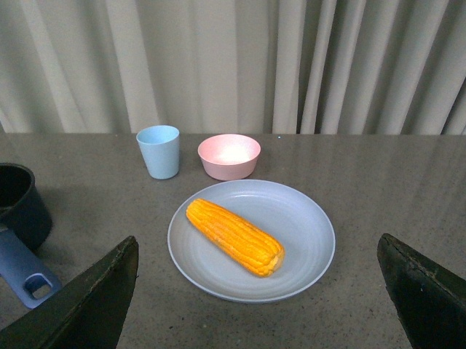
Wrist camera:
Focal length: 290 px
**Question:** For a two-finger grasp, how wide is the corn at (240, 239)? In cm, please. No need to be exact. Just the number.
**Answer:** 5

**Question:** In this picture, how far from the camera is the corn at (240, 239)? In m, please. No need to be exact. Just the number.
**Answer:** 0.36

